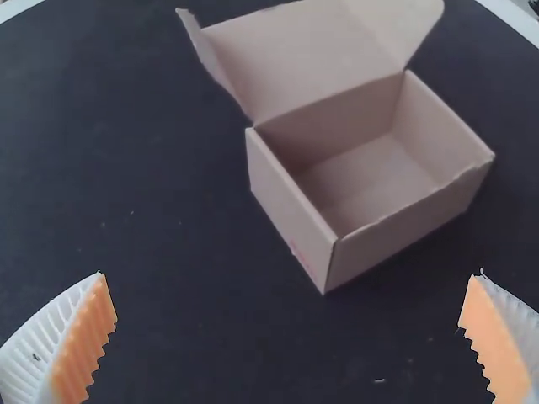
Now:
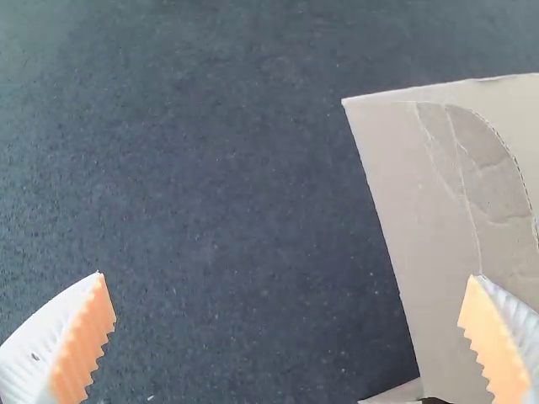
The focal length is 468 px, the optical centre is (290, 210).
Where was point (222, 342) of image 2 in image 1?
[170, 177]
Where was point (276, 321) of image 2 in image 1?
[198, 161]
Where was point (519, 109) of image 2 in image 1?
[295, 14]
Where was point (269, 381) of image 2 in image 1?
[198, 190]
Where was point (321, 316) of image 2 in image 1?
[223, 154]
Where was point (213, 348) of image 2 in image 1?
[165, 180]
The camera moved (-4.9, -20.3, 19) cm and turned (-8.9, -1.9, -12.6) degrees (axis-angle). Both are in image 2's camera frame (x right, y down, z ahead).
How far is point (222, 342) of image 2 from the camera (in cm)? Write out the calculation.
In image 1: (170, 177)
Lens distortion: too large to triangulate
Depth ~ 25.6 cm
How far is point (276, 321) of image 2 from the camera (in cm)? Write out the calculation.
In image 1: (198, 161)
Lens distortion: small
Corrected for the turn = (198, 161) rotated by (8.9, 1.9, 12.6) degrees = (233, 69)
Disparity in y = 69 - 321 = -252 px
Pixels from centre = 69 - 210 = -141 px
Depth = (focal length * move down - pixels from centre * move ahead) / disparity = (468 * (-20.3) - (-141) * 19) / (-252) = (-9500.4 - (-2679)) / (-252) = -6821.4 / (-252) = 27.1 cm
